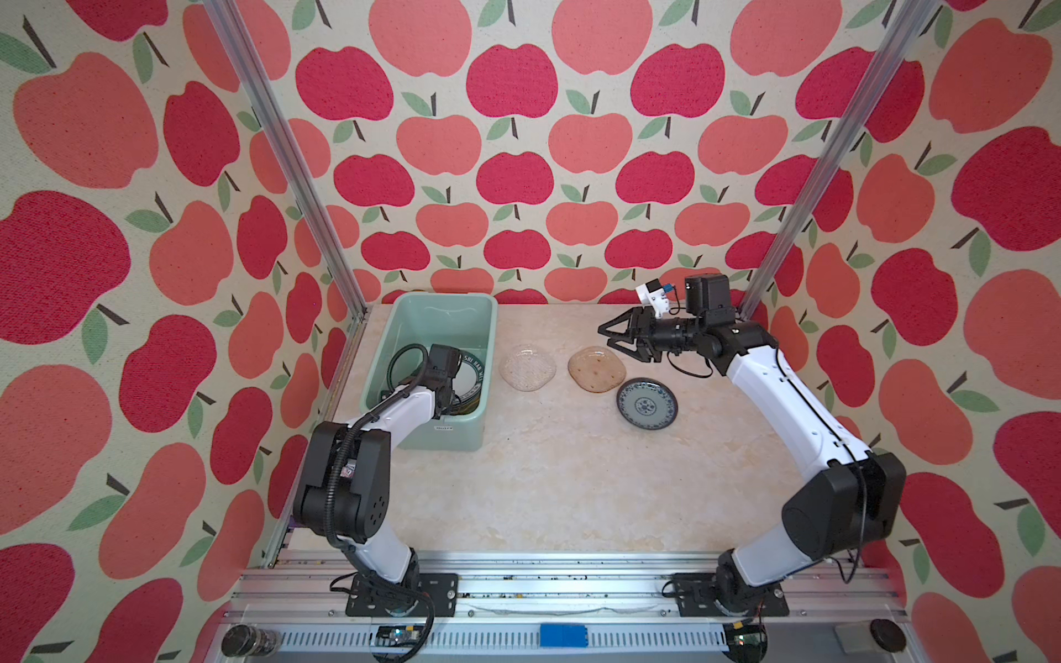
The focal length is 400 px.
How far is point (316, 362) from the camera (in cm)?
104.2
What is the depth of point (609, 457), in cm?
93.2
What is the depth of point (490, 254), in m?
1.131
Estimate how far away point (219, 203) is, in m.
0.710
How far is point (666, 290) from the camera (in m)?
0.743
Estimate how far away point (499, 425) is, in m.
0.984
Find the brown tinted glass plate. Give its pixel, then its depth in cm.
(599, 369), 109.4 cm
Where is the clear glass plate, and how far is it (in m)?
(527, 368), 1.096 m
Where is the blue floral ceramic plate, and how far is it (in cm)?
(647, 403), 102.2 cm
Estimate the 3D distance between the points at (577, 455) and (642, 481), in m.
0.153
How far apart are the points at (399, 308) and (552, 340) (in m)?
0.426
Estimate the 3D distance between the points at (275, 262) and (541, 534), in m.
0.808
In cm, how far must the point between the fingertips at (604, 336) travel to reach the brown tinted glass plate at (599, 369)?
33.7
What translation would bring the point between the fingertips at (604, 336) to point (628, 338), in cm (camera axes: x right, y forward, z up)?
2.7, -7.9, -0.6
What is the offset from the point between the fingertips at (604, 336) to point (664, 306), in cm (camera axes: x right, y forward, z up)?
10.4, -3.2, 5.3
